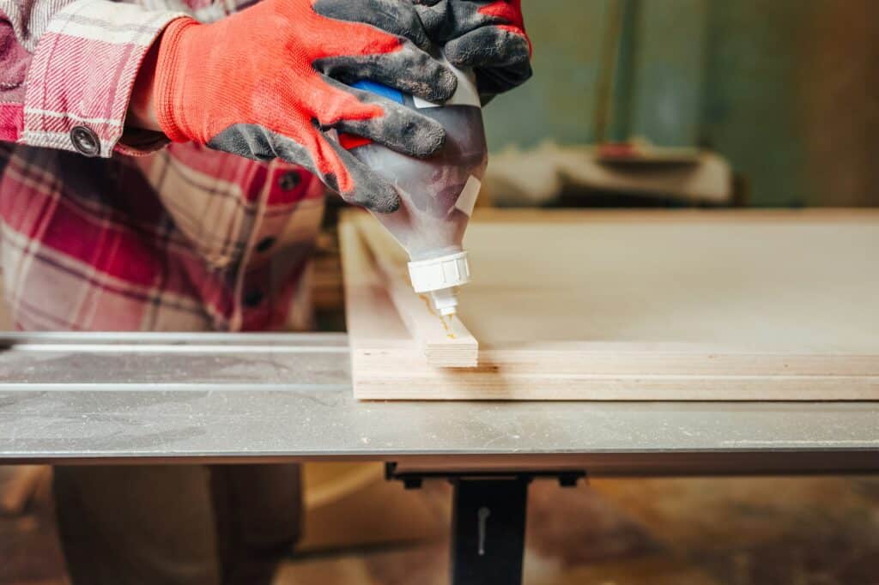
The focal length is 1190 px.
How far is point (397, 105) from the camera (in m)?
0.78
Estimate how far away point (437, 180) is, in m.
0.81
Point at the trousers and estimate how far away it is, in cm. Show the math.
Position in the image: (176, 522)
Endpoints: (58, 526), (300, 519)
Size in pixels = √((300 - 58)² + (526 - 519)²) = 242 px
True size ≈ 27.1 cm
Distance = focal length · true size / size in pixels = 1190 · 27.1 / 242 = 133.3 cm
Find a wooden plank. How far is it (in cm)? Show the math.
Position in the image: (416, 305)
Endpoints: (355, 214), (463, 365)
Size in pixels = √((463 - 355)² + (365 - 214)²) = 186 px
True size ≈ 14.6 cm
Distance = focal length · true size / size in pixels = 1190 · 14.6 / 186 = 93.4 cm
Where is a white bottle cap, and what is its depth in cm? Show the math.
Position in the image: (439, 272)
Endpoints: (409, 278), (469, 266)
Size in pixels = √((469 - 409)² + (278 - 266)²) = 61 px
True size ≈ 4.3 cm
Distance = focal length · true size / size in pixels = 1190 · 4.3 / 61 = 83.9 cm
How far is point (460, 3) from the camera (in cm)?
79.1
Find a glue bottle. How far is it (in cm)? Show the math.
Position in the image: (435, 190)
Endpoints: (437, 312), (445, 63)
Size in pixels = √((445 - 437)² + (312 - 63)²) = 249 px
True size ≈ 17.1 cm
Distance = focal length · true size / size in pixels = 1190 · 17.1 / 249 = 81.7 cm
